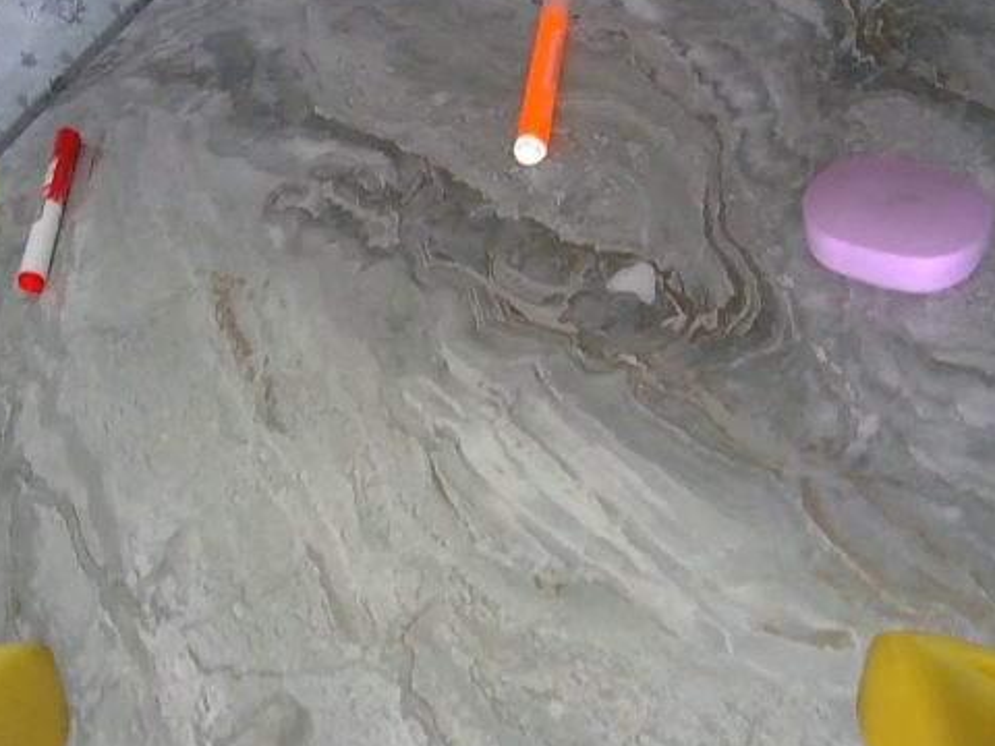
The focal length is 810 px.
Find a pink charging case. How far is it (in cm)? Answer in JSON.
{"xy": [892, 224], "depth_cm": 26.7}
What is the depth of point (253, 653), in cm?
30.4
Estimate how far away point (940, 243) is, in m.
0.258
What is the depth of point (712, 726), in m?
0.234
